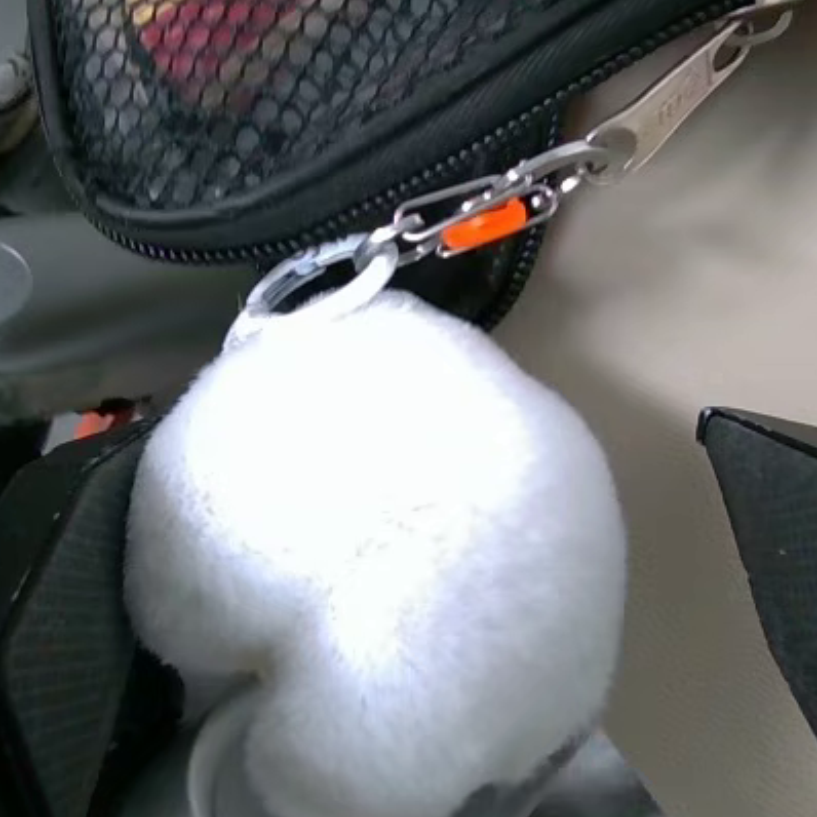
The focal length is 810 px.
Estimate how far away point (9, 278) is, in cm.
33.5
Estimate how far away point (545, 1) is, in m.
0.10
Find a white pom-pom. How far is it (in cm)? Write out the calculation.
Position in the image: (376, 516)
Endpoints: (228, 350), (538, 767)
Apparent span = √((538 − 228)² + (767 − 350)²) = 520 px
True span ≈ 5.4 cm
Distance = focal length × true span ÷ apparent span = 810 × 5.4 ÷ 520 = 8.4 cm
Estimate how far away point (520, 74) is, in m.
0.11
